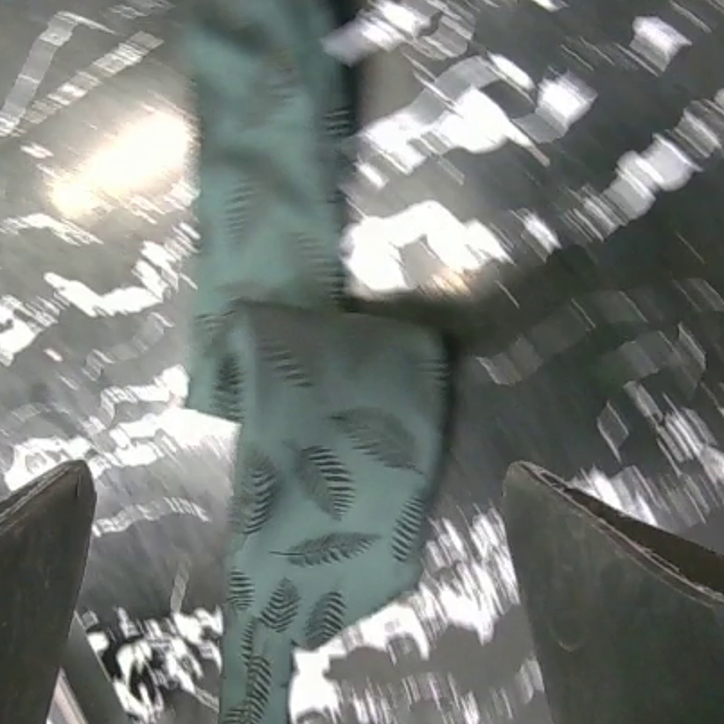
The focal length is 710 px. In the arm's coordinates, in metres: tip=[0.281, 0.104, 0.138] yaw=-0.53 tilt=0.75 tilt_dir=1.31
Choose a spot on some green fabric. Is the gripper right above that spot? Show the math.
Green fabric: at (336, 390)
Spot straight below the gripper: (371, 398)
Error right in the image ≈ -0.011 m
Error up in the image ≈ 0.004 m
Image right, in the arm's axes = (cos(yaw), sin(yaw)) = (cos(-0.53), sin(-0.53)) = (0.863, -0.506)
Image up, in the arm's axes = (-sin(yaw), cos(yaw)) = (0.506, 0.863)
Move = error right * image right + error up * image up = -0.011 * (0.863, -0.506) + 0.004 * (0.506, 0.863) = (-0.007, 0.009) m
Target = tip + move = (0.281, 0.104) + (-0.007, 0.009) = (0.274, 0.113) m
Distance to move = sqrt((-0.007)^2 + 0.009^2) = 0.011 m
Lined up (within 0.02 m)? 0.011 < 0.02, so yes
